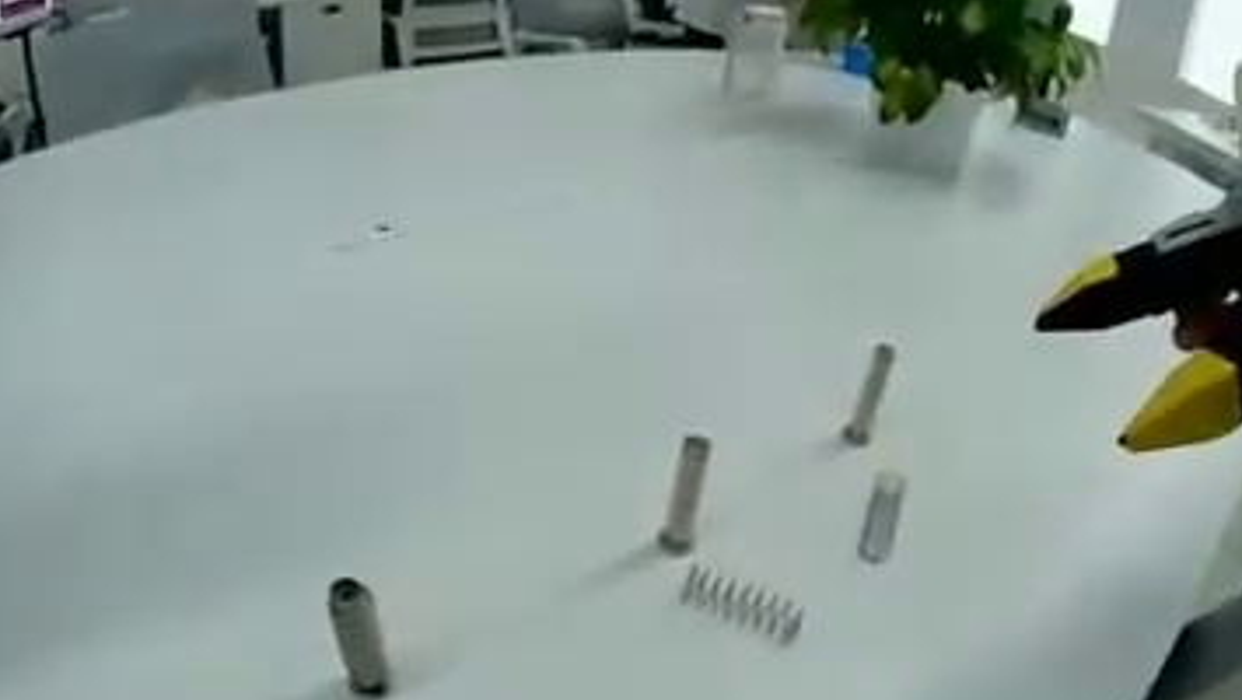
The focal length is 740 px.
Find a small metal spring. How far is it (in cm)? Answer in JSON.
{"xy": [729, 600], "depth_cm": 30.5}
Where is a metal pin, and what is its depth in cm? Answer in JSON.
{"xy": [886, 355], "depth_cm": 36.6}
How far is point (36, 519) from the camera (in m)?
0.291
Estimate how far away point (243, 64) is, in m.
1.134
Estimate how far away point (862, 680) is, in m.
0.275
